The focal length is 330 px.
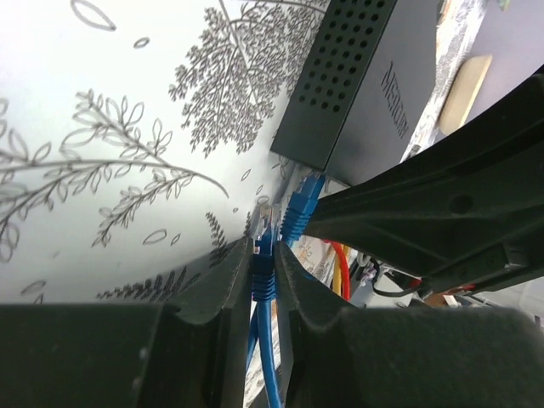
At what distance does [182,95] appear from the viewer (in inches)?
3.41

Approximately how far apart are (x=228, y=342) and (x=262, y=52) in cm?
8.7

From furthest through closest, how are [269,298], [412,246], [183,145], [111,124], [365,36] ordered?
[412,246] > [269,298] > [365,36] > [183,145] > [111,124]

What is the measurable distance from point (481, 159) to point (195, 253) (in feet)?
0.40

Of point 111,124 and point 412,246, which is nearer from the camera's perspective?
point 111,124

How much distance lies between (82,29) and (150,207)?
0.05m

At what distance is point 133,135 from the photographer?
0.260 ft

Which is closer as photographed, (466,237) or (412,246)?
(466,237)

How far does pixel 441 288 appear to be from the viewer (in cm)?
17.6

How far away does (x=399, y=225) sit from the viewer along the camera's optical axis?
166 mm

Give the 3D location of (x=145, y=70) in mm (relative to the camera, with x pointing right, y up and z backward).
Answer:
(-27, 31, -75)

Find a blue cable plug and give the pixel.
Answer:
(263, 270)

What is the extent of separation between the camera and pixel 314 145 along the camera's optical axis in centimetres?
12.7

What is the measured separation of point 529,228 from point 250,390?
0.22 meters

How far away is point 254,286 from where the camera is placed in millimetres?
149

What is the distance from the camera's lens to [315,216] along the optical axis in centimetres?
17.0

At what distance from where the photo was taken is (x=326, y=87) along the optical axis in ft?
0.41

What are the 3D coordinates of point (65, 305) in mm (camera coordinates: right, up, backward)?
(-20, -10, -33)
